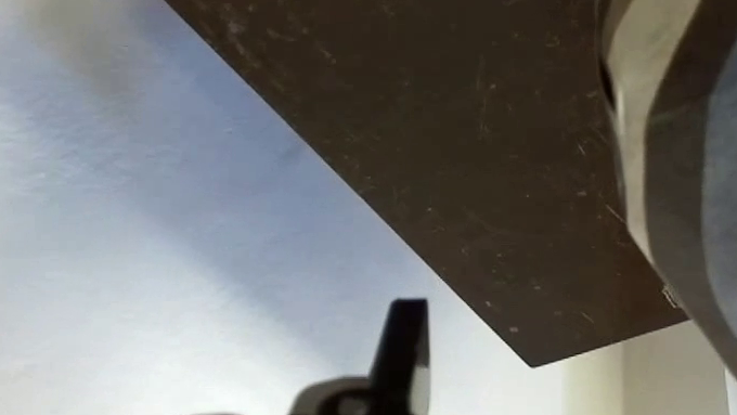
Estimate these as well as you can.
In this image, the depth of the point at x=689, y=3 is roughly 14.1 cm.
The range from the camera to the point at x=634, y=157 is 14.0 cm.
The point at x=115, y=205 has a depth from the camera of 74.6 cm.
